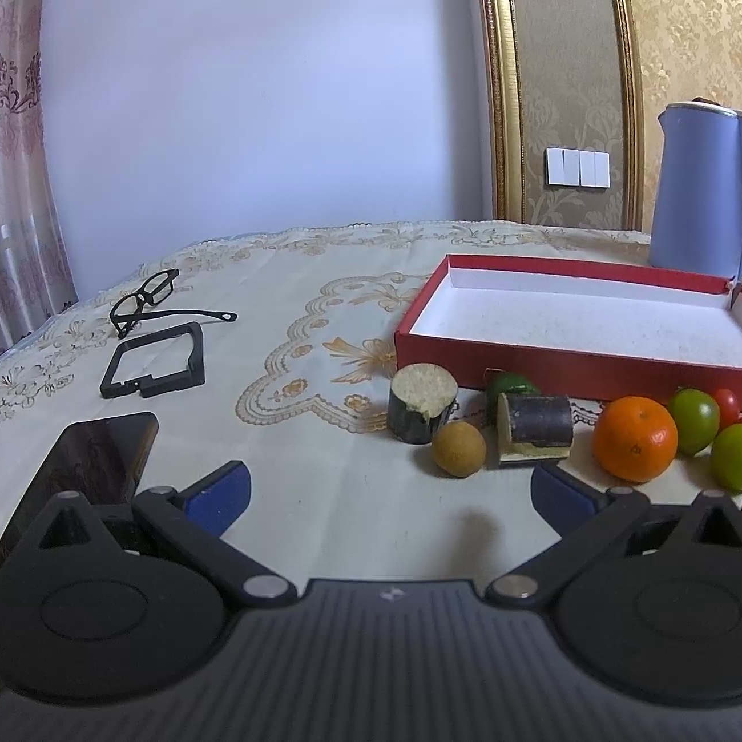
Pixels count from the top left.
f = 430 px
Which one's further back, the shallow red box near (589, 331) or the phone near (97, 459)?
Answer: the shallow red box
Give me the range from the camera to the small yellow-brown fruit near (459, 447). Answer in inches.
Answer: around 7.6 in
How far off is the blue kettle near (703, 228) from whoever took this picture, in inches?
Answer: around 15.6 in
What's the minimum gripper opening that fits around the small yellow-brown fruit near (459, 447), in inches?
Answer: around 1.1 in
